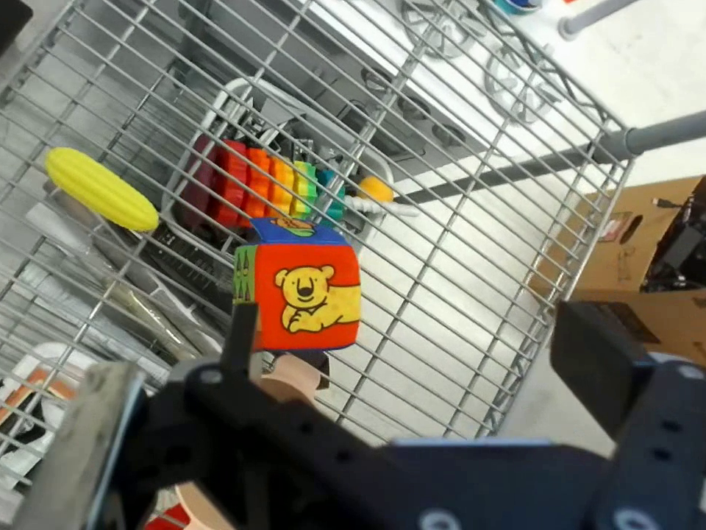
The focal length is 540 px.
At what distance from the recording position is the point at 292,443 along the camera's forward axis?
0.088m

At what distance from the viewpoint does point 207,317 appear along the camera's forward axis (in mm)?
921

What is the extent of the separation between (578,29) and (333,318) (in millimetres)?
768

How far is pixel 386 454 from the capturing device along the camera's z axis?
0.291ft

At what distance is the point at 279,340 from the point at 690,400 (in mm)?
294

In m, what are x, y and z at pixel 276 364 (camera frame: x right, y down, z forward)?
(-0.059, 0.076, 0.408)

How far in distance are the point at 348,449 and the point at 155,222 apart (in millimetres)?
361

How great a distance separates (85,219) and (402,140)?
556mm

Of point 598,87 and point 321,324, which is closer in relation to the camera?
point 321,324

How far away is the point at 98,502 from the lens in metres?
0.081

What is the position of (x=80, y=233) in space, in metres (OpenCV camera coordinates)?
(-0.464, -0.053, 0.888)

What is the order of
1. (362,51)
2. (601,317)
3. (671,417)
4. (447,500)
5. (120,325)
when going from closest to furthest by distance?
(447,500)
(671,417)
(601,317)
(362,51)
(120,325)

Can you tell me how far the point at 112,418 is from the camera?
0.099m

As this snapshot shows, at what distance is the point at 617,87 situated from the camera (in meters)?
1.005

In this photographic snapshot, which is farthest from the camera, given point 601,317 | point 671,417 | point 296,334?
point 296,334

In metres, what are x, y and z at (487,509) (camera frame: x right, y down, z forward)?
(0.020, 0.037, 0.083)

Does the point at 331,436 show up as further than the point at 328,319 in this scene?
No

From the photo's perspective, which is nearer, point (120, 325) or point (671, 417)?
point (671, 417)

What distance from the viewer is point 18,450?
698 millimetres

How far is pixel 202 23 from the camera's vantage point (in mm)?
880

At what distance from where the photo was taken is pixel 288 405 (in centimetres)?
9.9

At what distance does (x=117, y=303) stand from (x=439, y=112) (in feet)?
2.029
